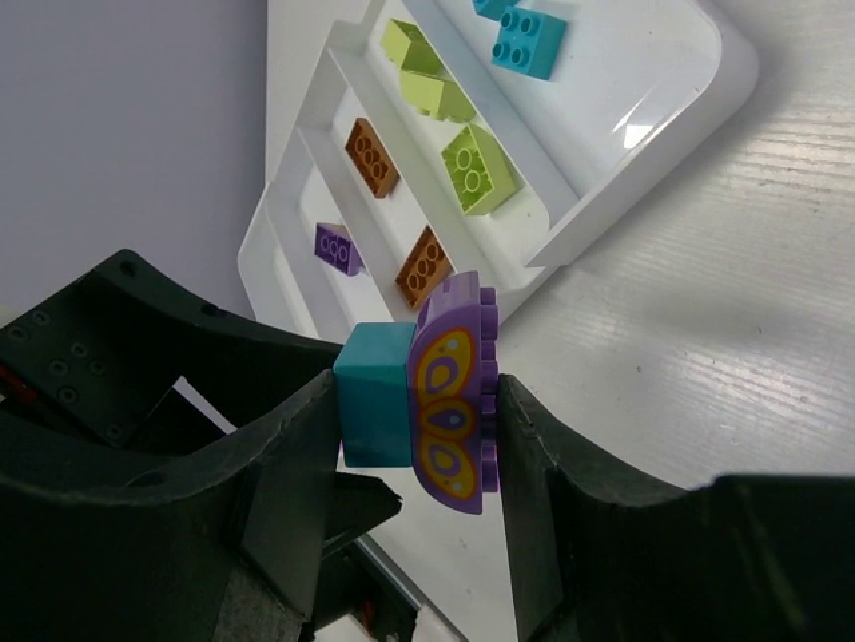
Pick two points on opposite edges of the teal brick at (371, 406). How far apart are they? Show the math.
Actual size ≈ 4.2 cm
Opposite edges: (370, 467), (374, 323)
Apparent size = √((374 − 370)² + (467 − 323)²) = 144 px
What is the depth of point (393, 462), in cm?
14.4
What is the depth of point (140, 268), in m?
0.191
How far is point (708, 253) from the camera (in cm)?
24.8
